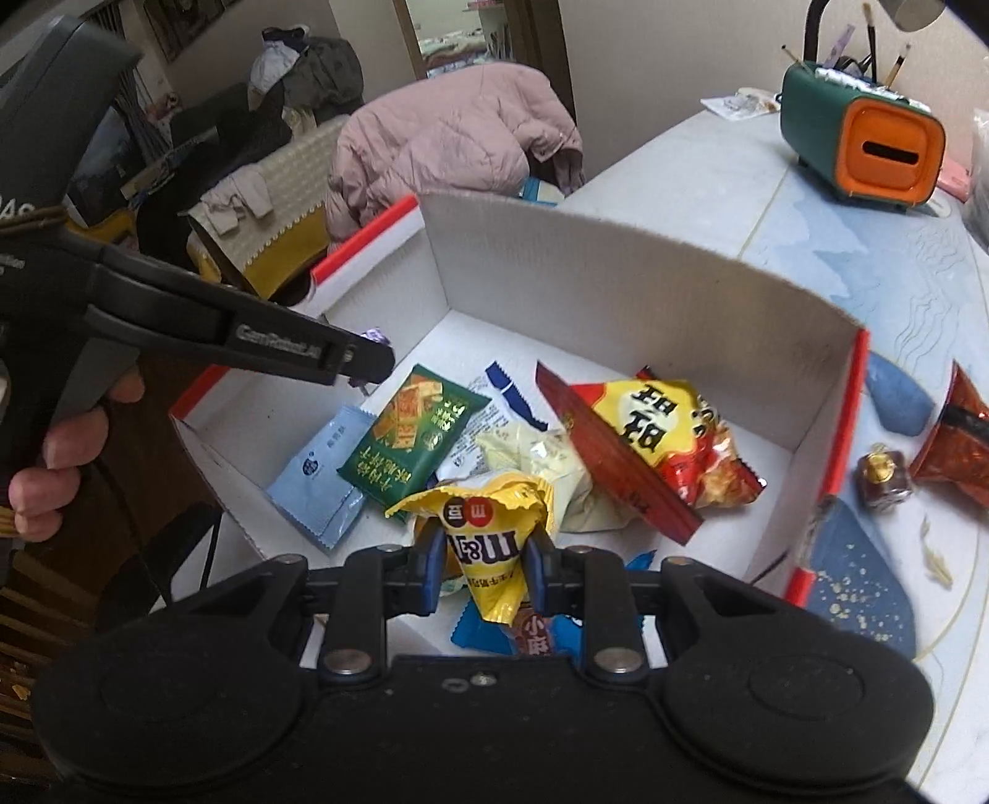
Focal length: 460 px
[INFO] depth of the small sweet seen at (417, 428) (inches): 10.2
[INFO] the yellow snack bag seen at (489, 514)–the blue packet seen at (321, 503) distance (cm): 16.4
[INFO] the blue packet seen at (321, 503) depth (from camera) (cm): 25.3
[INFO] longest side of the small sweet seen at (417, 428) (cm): 8.2
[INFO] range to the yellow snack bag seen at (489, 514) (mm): 123
